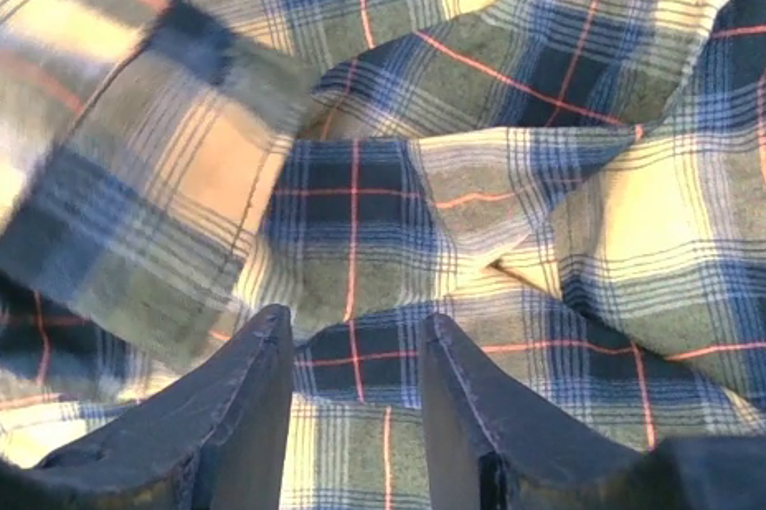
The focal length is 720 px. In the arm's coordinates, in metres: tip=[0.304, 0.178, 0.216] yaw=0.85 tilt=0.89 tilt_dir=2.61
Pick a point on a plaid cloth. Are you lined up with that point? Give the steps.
Plaid cloth: at (563, 53)
Spot straight below the gripper: (445, 282)
Gap right in the picture ≈ 0.049 m
Gap up in the picture ≈ 0.095 m
Picture right, in the arm's axes = (cos(yaw), sin(yaw)) = (cos(0.85), sin(0.85)) = (0.660, 0.751)
Picture up, in the arm's axes = (-sin(yaw), cos(yaw)) = (-0.751, 0.660)
Move = gap right × picture right + gap up × picture up = 0.049 × (0.660, 0.751) + 0.095 × (-0.751, 0.660) = (-0.039, 0.099) m
New position = tip + move = (0.304, 0.178) + (-0.039, 0.099) = (0.265, 0.277) m
Distance to move = √((-0.039)² + 0.099²) = 0.106 m
Lined up (within 0.02 m)? 0.106 ≥ 0.02, so no
